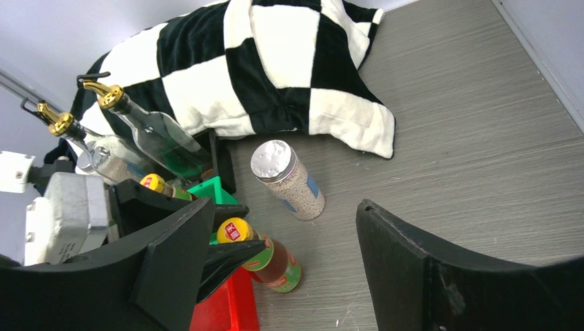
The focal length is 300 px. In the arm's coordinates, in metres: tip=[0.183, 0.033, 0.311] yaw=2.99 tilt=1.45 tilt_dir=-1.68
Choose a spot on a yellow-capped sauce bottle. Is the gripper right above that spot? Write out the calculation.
Yellow-capped sauce bottle: at (274, 265)
Where the gripper would land: (373, 298)
Error right in the picture: about -0.087 m
Error up in the picture: about 0.022 m
Picture right, in the arm's axes = (cos(yaw), sin(yaw)) = (cos(2.99), sin(2.99)) = (-0.989, 0.151)
Picture up, in the arm's axes = (-sin(yaw), cos(yaw)) = (-0.151, -0.989)
Move = error right * picture right + error up * picture up = -0.087 * (-0.989, 0.151) + 0.022 * (-0.151, -0.989) = (0.083, -0.035) m
Target = tip + move = (0.183, 0.033) + (0.083, -0.035) = (0.266, -0.002) m
Length of the move = sqrt(0.083^2 + (-0.035)^2) = 0.090 m
Lined up (within 0.02 m)? 0.090 >= 0.02, so no
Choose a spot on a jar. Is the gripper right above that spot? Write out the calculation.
Jar: at (278, 169)
Where the gripper would land: (373, 298)
Error right in the picture: about -0.071 m
Error up in the picture: about 0.128 m
Picture right, in the arm's axes = (cos(yaw), sin(yaw)) = (cos(2.99), sin(2.99)) = (-0.989, 0.151)
Picture up, in the arm's axes = (-sin(yaw), cos(yaw)) = (-0.151, -0.989)
Move = error right * picture right + error up * picture up = -0.071 * (-0.989, 0.151) + 0.128 * (-0.151, -0.989) = (0.051, -0.137) m
Target = tip + move = (0.183, 0.033) + (0.051, -0.137) = (0.234, -0.104) m
Length of the move = sqrt(0.051^2 + (-0.137)^2) = 0.146 m
Lined up (within 0.02 m)? 0.146 >= 0.02, so no
